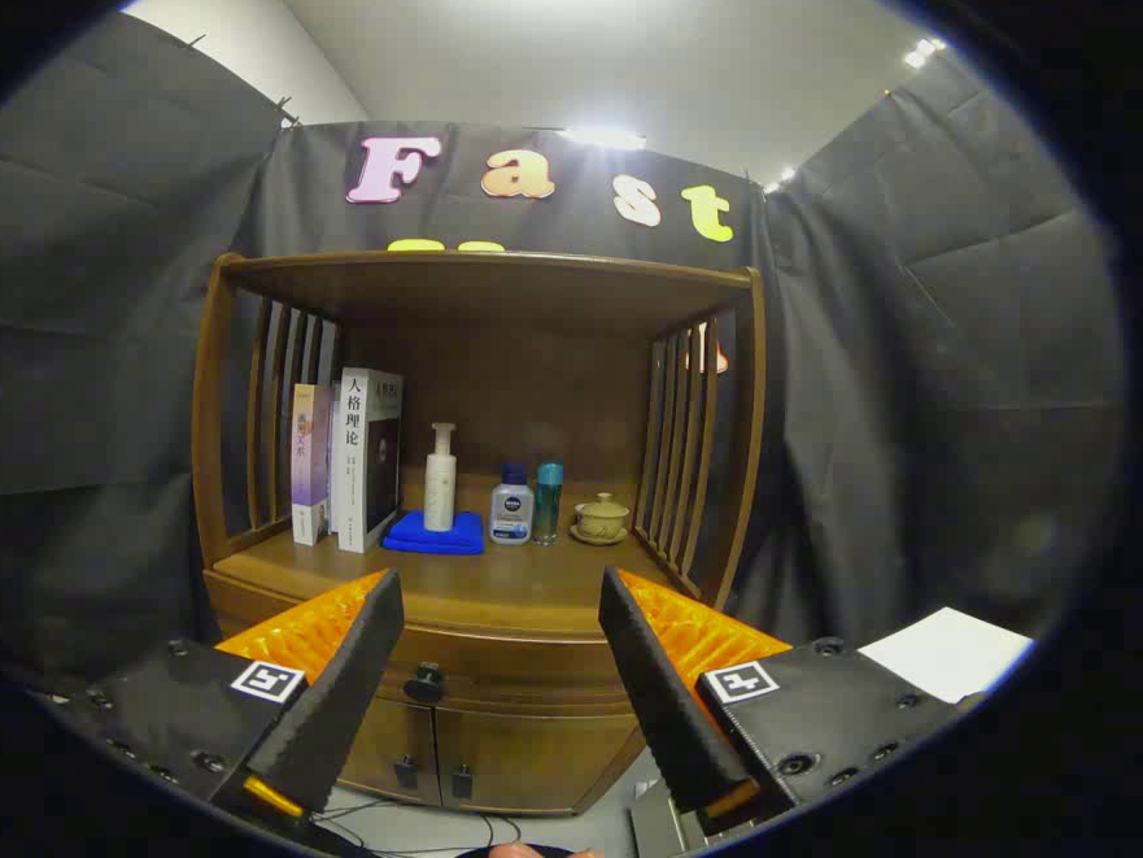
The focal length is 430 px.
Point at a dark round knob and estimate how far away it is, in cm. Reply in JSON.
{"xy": [423, 687], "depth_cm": 30.7}
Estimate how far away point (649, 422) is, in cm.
65.0
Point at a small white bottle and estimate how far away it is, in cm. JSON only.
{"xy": [440, 464], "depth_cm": 59.0}
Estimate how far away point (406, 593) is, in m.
0.41
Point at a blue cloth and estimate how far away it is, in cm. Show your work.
Position in the image: (457, 541)
Edge pixels: (388, 531), (482, 533)
Span in pixels = sqrt((482 - 388)**2 + (533 - 531)**2) = 94 px
Physical span ~ 12.8 cm
Distance = focal length * physical span / span in pixels = 430 * 12.8 / 94 = 58.6 cm
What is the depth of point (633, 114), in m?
1.37
